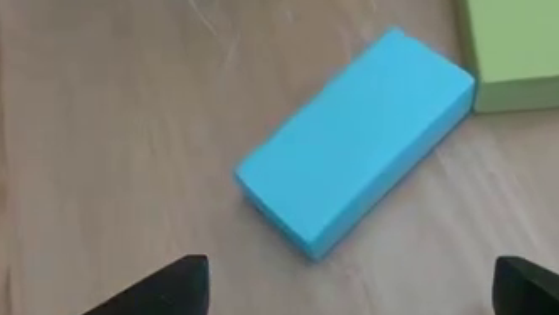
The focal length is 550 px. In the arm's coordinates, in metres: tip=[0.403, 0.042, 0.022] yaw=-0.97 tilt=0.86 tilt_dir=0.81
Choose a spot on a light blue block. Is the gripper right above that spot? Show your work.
Light blue block: at (339, 154)
Going straight down, the gripper lands at: (367, 307)
Error right in the picture ~ -0.004 m
Error up in the picture ~ 0.035 m
Picture right, in the arm's axes = (cos(yaw), sin(yaw)) = (cos(-0.97), sin(-0.97)) = (0.565, -0.825)
Picture up, in the arm's axes = (-sin(yaw), cos(yaw)) = (0.825, 0.565)
Move = error right * picture right + error up * picture up = -0.004 * (0.565, -0.825) + 0.035 * (0.825, 0.565) = (0.027, 0.023) m
New position = tip + move = (0.403, 0.042) + (0.027, 0.023) = (0.430, 0.065) m
Distance to move = sqrt(0.027**2 + 0.023**2) = 0.035 m
Lined up (within 0.02 m)? 0.035 >= 0.02, so no
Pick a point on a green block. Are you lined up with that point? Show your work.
Green block: at (526, 37)
Going straight down, the gripper lands at: (367, 307)
Error right in the picture ~ 0.046 m
Error up in the picture ~ 0.064 m
Picture right, in the arm's axes = (cos(yaw), sin(yaw)) = (cos(-0.97), sin(-0.97)) = (0.565, -0.825)
Picture up, in the arm's axes = (-sin(yaw), cos(yaw)) = (0.825, 0.565)
Move = error right * picture right + error up * picture up = 0.046 * (0.565, -0.825) + 0.064 * (0.825, 0.565) = (0.079, -0.002) m
New position = tip + move = (0.403, 0.042) + (0.079, -0.002) = (0.482, 0.040) m
Distance to move = sqrt(0.079**2 + (-0.002)**2) = 0.079 m
Lined up (within 0.02 m)? 0.079 >= 0.02, so no
